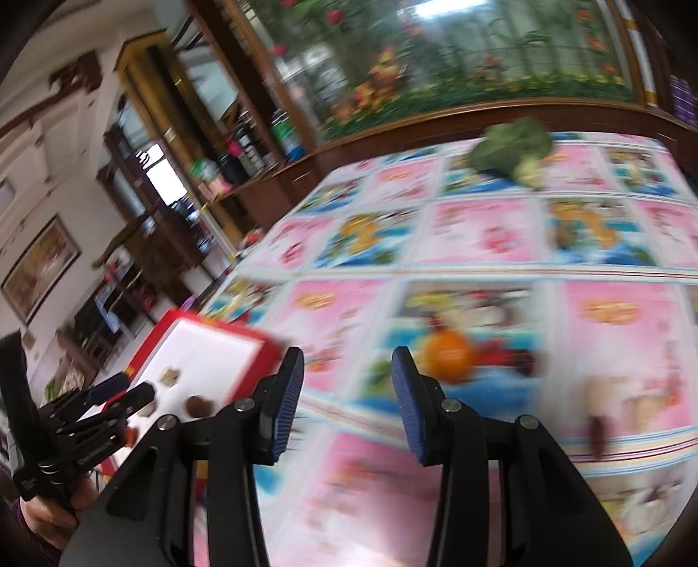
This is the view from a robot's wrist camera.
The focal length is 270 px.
For the spot at pixel (171, 277) versus the spot at pixel (239, 187), closer to the camera is the spot at pixel (171, 277).
As far as I can tell, the spot at pixel (377, 152) is 1.159 metres from the camera.
The vector from the spot at pixel (563, 186) to the spot at pixel (464, 215) has a length of 0.153 metres.
